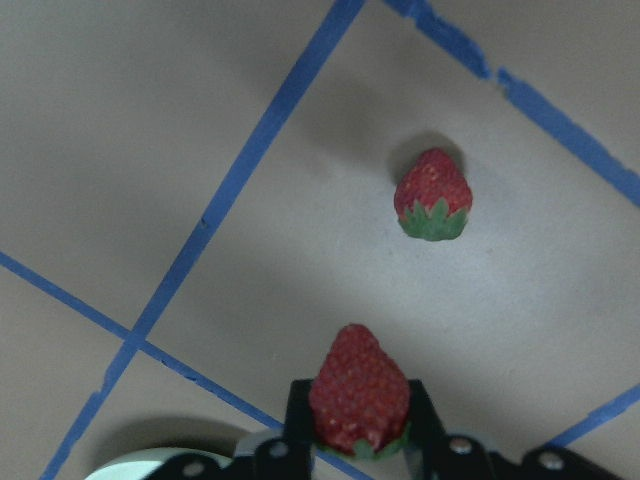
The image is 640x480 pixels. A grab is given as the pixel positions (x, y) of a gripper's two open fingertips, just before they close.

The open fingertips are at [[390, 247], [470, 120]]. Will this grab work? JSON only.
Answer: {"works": true}

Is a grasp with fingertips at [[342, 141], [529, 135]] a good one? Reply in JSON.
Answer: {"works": false, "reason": "slips"}

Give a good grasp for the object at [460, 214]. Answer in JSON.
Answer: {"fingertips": [[369, 197], [495, 173]]}

